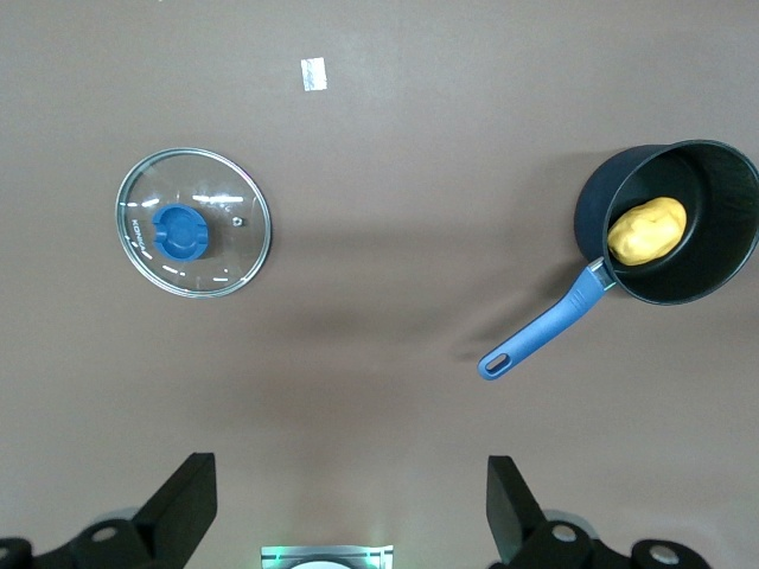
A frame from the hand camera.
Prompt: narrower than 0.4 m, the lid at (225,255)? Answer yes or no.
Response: yes

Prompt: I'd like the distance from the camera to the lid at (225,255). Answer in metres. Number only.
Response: 0.531

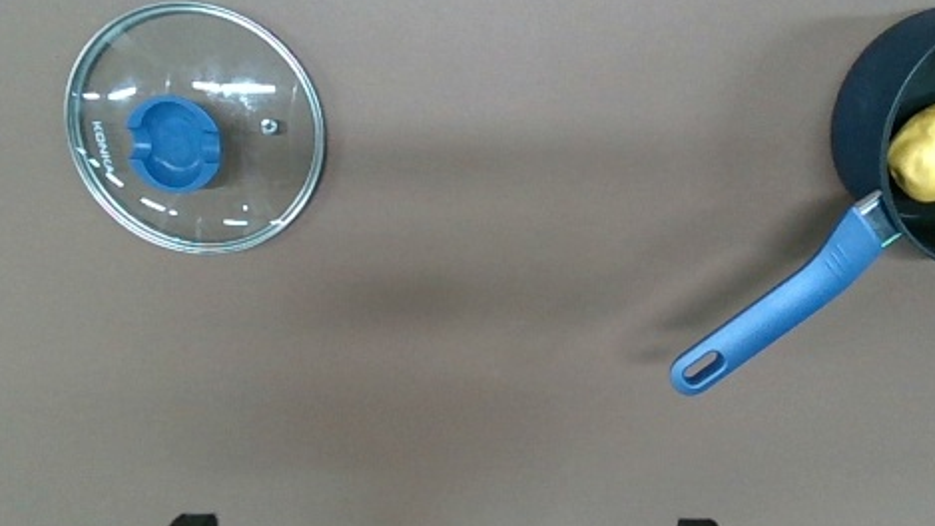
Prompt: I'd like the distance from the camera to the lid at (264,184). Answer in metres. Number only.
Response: 0.533

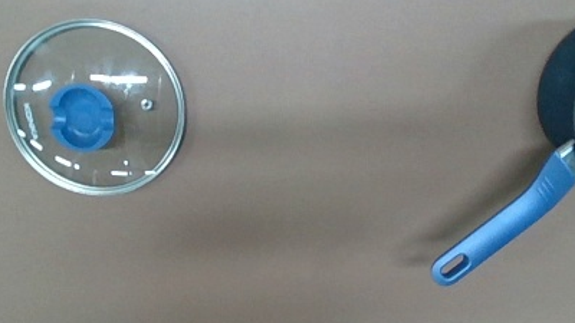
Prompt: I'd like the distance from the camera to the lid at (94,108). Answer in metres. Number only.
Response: 0.491

